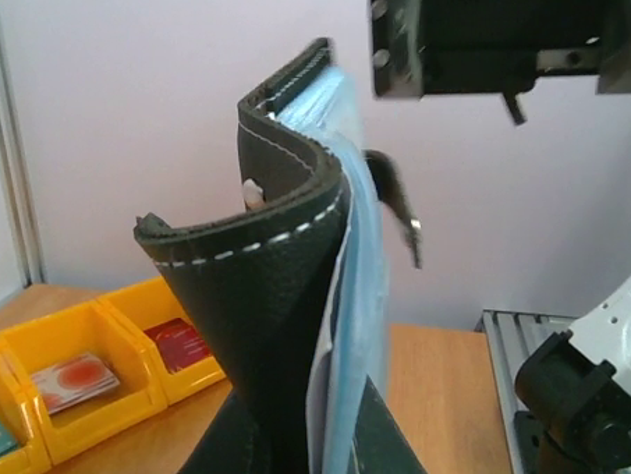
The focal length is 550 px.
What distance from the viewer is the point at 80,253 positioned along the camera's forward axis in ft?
2.885

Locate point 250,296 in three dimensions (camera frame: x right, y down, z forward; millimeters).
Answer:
(-8, 7, 63)

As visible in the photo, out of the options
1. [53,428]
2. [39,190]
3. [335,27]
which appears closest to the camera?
[53,428]

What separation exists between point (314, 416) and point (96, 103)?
31.58 inches

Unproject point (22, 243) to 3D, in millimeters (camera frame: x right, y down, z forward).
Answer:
(-477, 10, 873)

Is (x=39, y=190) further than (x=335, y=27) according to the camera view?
Yes

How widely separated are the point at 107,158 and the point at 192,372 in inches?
14.75

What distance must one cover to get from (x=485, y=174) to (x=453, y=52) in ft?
1.643

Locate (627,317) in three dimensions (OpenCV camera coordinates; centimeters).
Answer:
(24.3, 6.2, 43.3)

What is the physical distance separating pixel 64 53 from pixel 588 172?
0.731 meters

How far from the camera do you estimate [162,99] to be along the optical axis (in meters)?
0.752

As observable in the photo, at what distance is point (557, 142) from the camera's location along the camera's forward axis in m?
0.688

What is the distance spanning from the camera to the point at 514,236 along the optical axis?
74.9 cm

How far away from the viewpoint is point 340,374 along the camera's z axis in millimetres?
68

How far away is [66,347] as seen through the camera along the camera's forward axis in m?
0.660

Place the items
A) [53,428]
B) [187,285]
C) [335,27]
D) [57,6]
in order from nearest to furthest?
[187,285], [53,428], [335,27], [57,6]

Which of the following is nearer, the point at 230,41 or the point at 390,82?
the point at 390,82

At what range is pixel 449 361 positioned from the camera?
2.297 feet

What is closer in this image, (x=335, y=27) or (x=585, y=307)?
(x=335, y=27)

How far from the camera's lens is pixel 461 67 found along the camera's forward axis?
246 mm

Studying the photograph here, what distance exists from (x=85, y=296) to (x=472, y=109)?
63.3 cm

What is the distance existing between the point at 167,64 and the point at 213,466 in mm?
742

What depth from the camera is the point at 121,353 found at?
0.619 meters
